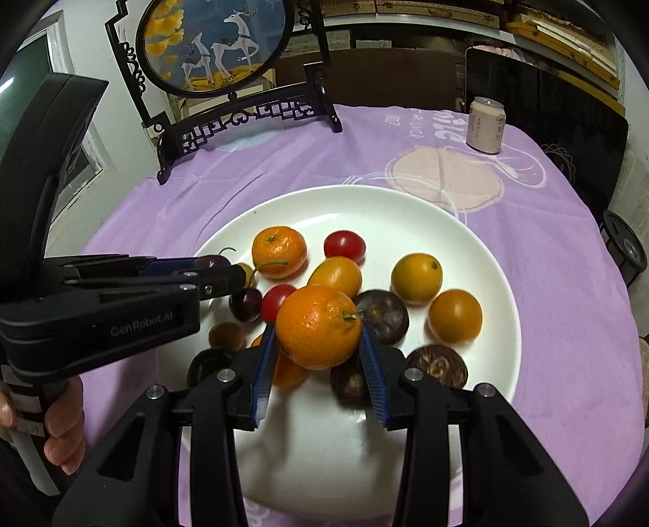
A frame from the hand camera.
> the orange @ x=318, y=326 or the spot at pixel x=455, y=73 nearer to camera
the orange @ x=318, y=326
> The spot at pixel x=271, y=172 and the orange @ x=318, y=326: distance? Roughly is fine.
29 cm
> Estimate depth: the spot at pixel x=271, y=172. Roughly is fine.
34 cm
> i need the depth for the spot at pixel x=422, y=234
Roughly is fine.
20 cm
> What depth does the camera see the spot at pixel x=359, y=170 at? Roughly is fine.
31 cm
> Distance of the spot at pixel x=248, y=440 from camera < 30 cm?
yes
